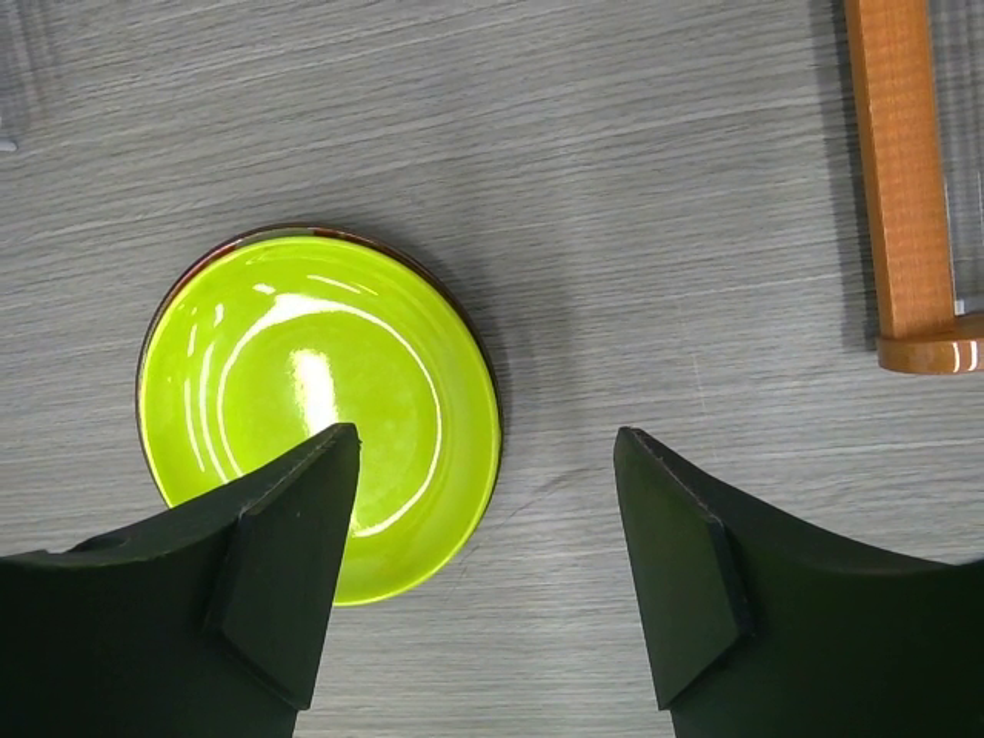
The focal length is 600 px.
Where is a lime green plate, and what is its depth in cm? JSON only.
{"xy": [295, 334], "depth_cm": 24.7}
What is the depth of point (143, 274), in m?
0.27
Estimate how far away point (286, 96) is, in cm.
24.2
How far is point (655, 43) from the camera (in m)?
0.22
